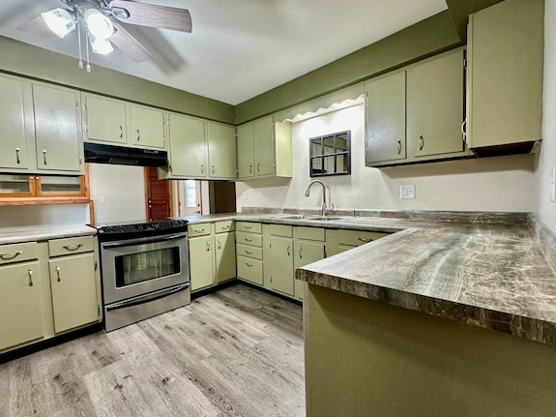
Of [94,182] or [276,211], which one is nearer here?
[276,211]

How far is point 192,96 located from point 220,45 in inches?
46.3

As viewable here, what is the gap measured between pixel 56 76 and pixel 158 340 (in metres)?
2.44

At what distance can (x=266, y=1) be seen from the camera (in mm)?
1736

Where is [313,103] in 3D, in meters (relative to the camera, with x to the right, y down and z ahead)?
(0.38, -1.13, 2.79)

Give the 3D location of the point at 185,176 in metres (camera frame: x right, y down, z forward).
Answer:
(-1.15, -0.40, 3.23)

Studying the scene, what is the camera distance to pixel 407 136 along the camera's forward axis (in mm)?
2133

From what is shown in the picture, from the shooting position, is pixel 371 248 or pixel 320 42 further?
pixel 320 42

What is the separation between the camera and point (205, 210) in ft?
16.2

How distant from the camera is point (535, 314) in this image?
0.50 metres

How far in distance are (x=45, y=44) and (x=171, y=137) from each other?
4.15ft

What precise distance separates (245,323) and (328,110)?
239 centimetres

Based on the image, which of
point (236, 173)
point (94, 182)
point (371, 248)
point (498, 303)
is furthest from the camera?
point (94, 182)

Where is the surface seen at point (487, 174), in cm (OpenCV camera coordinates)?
(160, -26, 200)

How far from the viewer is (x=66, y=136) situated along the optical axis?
2.39 metres

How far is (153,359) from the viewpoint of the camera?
1.88 meters

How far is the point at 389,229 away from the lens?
1.91m

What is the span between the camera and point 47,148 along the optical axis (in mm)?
2294

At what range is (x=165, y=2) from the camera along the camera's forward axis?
5.70 feet

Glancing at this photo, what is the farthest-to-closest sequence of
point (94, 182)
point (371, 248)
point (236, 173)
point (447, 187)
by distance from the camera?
point (94, 182)
point (236, 173)
point (447, 187)
point (371, 248)

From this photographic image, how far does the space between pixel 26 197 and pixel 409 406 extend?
482 centimetres

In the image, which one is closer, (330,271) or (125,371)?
(330,271)

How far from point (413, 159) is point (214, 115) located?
8.29ft
